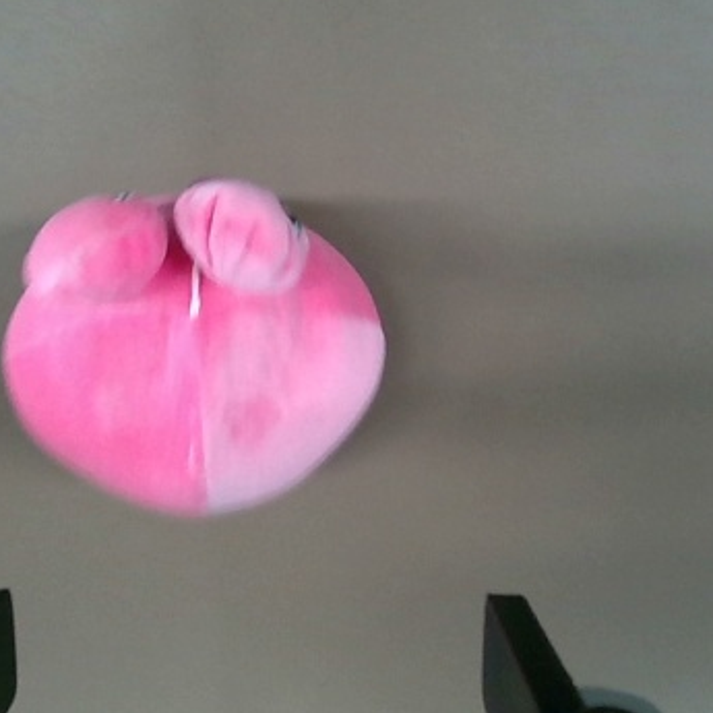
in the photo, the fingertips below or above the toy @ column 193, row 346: Below.
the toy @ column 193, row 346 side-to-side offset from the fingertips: Left by 37 mm.
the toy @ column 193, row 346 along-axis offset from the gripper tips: 179 mm.
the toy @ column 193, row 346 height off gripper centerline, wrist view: Up by 30 mm.
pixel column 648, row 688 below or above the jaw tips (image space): Below.
